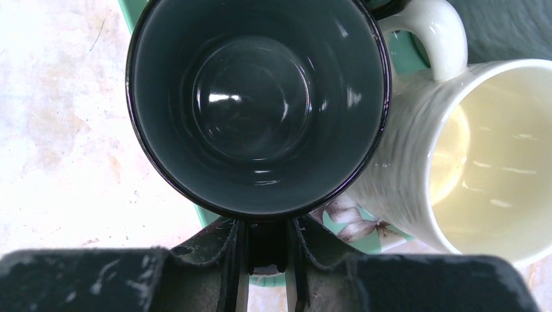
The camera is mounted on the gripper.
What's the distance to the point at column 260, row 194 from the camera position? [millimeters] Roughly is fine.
110 millimetres
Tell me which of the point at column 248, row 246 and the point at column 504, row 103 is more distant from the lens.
the point at column 504, row 103
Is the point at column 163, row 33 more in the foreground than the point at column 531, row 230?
yes
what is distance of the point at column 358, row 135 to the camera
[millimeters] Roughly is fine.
107 millimetres
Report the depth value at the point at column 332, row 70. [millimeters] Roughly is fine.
117 millimetres
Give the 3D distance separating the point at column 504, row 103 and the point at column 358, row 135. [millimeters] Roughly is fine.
98 millimetres
